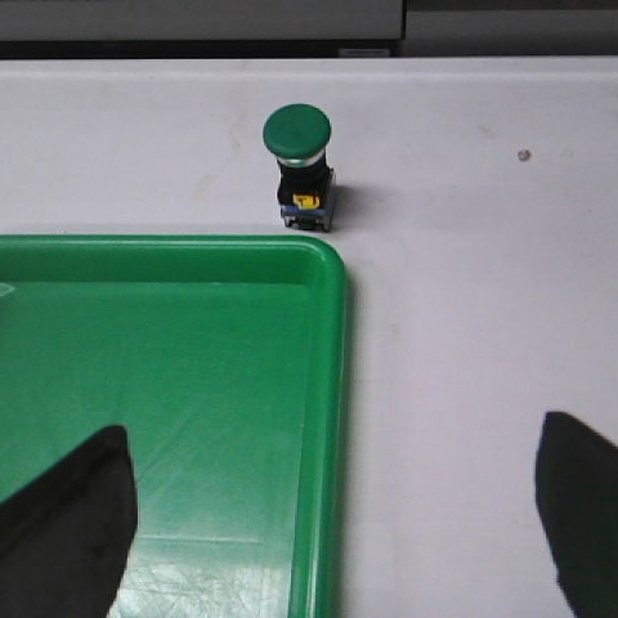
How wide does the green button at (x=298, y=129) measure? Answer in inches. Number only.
1.5
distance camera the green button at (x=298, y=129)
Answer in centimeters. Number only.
34.7
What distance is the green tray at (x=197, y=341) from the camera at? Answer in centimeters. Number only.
37.2
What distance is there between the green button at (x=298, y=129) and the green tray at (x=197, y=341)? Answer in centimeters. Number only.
13.6
